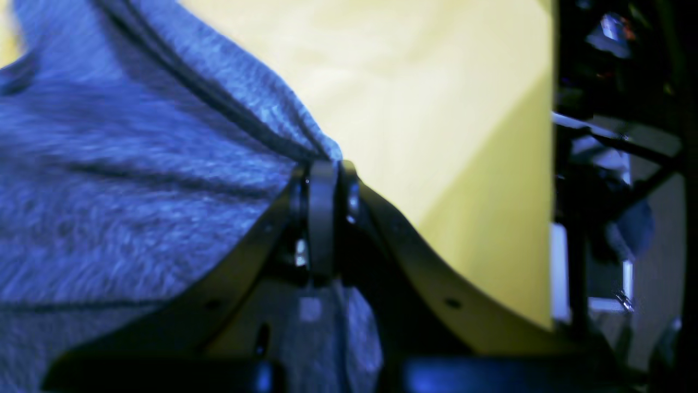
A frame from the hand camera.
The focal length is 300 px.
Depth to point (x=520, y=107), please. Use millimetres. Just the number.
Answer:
258
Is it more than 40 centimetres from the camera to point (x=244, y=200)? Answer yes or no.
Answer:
No.
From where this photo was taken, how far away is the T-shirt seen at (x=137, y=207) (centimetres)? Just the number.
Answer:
15
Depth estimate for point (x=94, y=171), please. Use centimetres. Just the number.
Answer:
14
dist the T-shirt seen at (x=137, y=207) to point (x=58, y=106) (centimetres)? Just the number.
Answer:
6
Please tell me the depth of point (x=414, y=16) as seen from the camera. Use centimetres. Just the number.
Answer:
24
